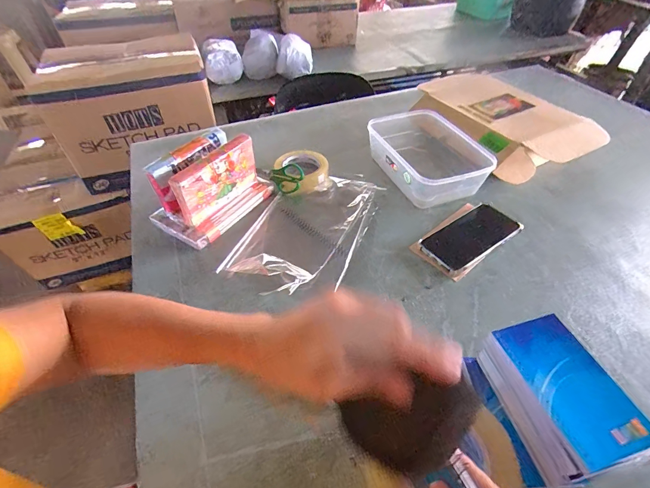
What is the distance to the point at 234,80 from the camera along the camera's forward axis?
1375 millimetres

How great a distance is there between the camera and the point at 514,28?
2059mm

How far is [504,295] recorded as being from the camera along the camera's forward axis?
18.95 inches

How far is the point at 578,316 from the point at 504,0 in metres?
2.457

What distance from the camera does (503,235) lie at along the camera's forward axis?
0.543 m

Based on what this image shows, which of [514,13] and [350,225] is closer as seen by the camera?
[350,225]

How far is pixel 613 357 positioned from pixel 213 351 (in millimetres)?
476

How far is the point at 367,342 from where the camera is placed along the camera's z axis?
0.667ft

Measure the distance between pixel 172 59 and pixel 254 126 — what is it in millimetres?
542

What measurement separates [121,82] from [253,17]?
2.965 feet

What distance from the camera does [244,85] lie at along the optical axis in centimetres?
137.4

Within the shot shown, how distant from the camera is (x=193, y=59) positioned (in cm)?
113.5

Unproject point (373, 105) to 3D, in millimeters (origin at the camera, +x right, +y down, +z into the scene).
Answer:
(132, -374, 909)

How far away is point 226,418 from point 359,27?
6.774 ft

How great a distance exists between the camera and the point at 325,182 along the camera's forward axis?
66.2 centimetres

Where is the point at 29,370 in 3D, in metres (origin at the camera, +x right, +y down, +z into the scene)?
(-0.225, 0.096, 0.256)

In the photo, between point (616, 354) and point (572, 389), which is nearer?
point (572, 389)

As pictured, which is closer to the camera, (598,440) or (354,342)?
(354,342)

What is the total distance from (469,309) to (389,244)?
15.4cm

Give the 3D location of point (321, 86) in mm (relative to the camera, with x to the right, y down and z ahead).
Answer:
(-15, -610, 1304)

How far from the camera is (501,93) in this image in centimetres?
79.1

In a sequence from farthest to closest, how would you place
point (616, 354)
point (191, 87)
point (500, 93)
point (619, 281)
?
point (191, 87) → point (500, 93) → point (619, 281) → point (616, 354)

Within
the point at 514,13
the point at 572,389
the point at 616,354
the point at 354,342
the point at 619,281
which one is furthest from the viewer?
the point at 514,13
